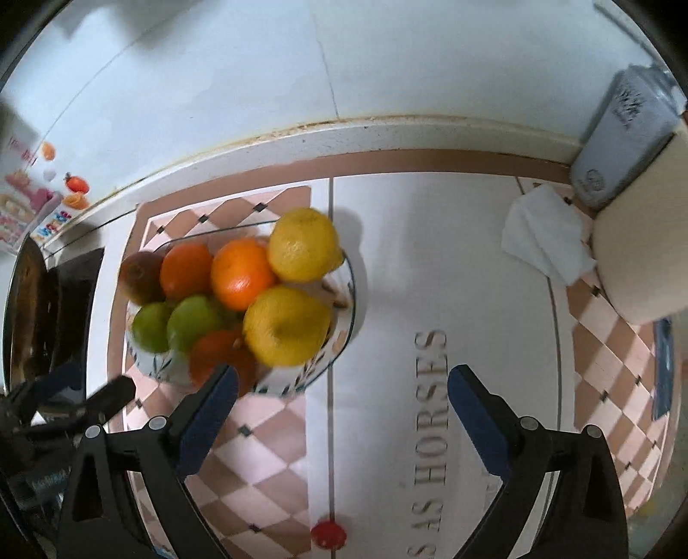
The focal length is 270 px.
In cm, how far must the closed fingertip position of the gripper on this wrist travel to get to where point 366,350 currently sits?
9.7

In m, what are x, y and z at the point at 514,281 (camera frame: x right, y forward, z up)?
(0.167, 0.218, 0.011)

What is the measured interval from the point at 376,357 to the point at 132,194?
16.74 inches

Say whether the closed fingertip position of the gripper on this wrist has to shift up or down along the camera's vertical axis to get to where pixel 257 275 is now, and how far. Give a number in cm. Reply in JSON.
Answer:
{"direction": "up", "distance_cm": 5.0}

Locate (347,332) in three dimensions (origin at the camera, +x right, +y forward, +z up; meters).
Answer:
(0.004, 0.202, -0.030)

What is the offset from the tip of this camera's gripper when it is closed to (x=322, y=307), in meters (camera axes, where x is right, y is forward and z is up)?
(-0.016, 0.067, 0.025)

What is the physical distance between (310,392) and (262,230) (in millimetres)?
158

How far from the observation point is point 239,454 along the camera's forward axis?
0.693ft

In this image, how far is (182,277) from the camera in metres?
0.215

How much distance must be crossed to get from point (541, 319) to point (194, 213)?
1.377ft

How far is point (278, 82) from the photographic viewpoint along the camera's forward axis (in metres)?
0.194

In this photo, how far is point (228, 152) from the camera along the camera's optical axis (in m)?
0.269

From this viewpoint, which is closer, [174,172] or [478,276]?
[478,276]

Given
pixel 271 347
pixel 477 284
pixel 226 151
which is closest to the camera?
pixel 271 347

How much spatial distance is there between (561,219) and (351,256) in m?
0.247

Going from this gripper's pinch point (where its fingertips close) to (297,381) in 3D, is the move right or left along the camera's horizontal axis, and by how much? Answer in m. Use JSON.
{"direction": "left", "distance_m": 0.036}

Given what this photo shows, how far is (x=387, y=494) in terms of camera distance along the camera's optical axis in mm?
184

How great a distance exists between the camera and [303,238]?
18.2 centimetres

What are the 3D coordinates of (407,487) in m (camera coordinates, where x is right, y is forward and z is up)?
(0.058, 0.183, -0.171)

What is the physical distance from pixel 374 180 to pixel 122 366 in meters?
0.401

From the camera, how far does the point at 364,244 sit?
9.89 inches

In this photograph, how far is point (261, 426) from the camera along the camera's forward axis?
0.712 ft

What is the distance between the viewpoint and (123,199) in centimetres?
30.7

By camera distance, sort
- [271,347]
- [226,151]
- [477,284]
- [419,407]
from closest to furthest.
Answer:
[271,347] → [419,407] → [477,284] → [226,151]

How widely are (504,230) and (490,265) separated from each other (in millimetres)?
43

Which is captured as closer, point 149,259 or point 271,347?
point 271,347

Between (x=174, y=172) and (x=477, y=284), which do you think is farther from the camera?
(x=174, y=172)
